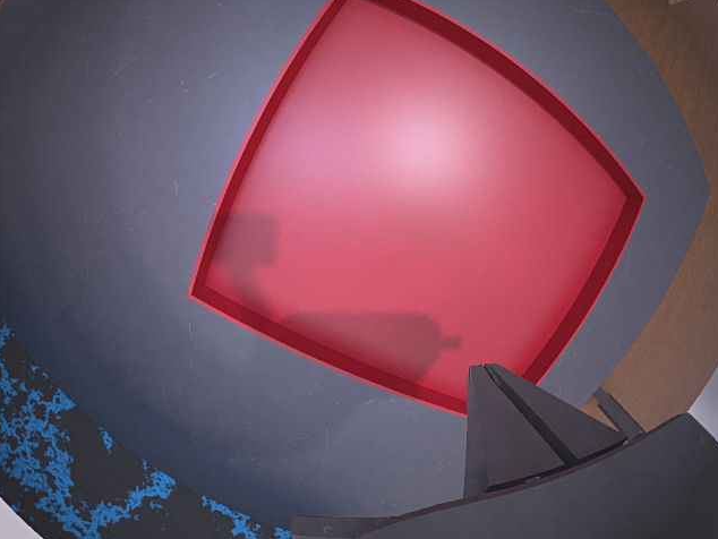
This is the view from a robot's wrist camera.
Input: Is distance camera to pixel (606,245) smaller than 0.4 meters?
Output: yep
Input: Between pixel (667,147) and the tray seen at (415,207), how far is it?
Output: 307 millimeters
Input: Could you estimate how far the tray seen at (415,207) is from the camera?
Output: 192 millimeters
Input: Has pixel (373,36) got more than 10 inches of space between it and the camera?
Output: nope
